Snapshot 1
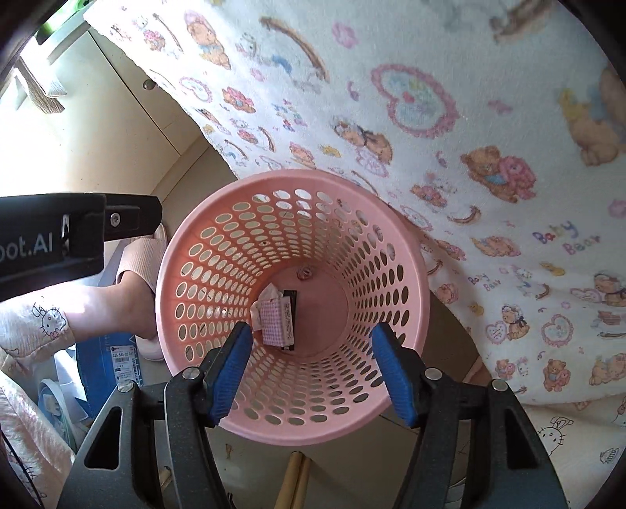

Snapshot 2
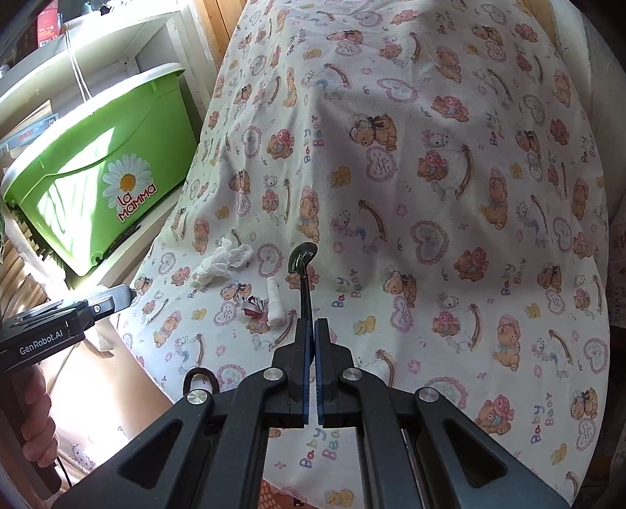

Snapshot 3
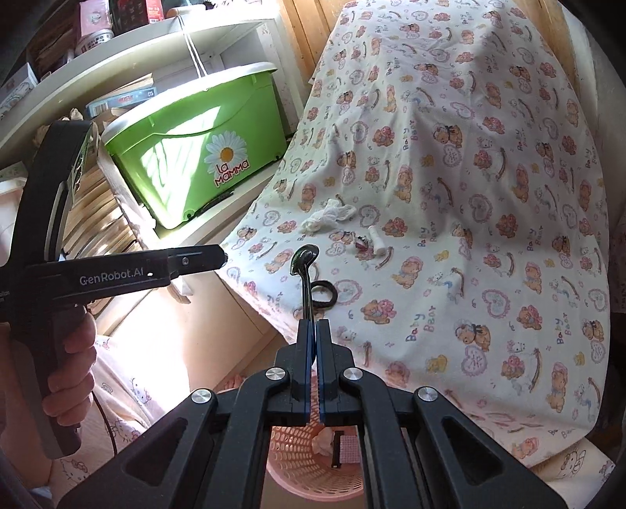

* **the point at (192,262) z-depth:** 0.146 meters
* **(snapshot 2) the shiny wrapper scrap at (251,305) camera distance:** 0.217 meters
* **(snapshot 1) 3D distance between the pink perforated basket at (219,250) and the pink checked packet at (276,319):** 0.167 meters
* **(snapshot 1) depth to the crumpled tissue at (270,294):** 0.395 meters
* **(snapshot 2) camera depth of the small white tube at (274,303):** 0.214 meters
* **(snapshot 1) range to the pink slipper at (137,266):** 0.345 meters
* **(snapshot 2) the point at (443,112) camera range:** 0.147 meters
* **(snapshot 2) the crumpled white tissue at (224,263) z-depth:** 0.255 meters
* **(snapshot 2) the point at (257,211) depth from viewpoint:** 0.262 meters
